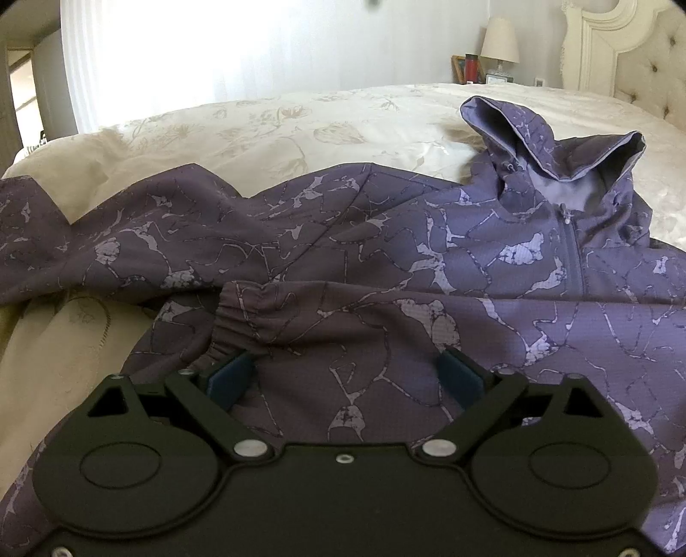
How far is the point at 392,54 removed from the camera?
3.918ft

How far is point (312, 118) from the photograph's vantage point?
0.451 m

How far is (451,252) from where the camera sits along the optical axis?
0.644ft

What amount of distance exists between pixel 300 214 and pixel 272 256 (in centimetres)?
4.9

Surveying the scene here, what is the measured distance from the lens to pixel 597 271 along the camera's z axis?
0.585 ft

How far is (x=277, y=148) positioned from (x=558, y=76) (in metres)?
1.484

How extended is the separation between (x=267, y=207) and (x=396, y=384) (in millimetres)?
176

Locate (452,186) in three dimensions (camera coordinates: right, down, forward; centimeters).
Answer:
(8.6, -8.1, 25.8)

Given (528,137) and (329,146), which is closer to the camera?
(528,137)

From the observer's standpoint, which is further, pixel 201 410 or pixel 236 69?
pixel 236 69

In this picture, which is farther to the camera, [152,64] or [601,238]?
[152,64]

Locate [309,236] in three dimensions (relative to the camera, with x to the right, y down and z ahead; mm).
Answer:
(-28, -28, 206)

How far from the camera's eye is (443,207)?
0.227 meters

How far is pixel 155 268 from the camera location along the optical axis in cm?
16.6

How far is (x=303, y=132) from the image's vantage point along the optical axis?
397 millimetres

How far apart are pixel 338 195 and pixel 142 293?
15.6 cm

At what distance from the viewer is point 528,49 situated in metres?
1.090

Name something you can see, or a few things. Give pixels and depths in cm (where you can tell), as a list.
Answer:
- headboard (643,55)
- cream bedspread (275,125): 43.6 cm
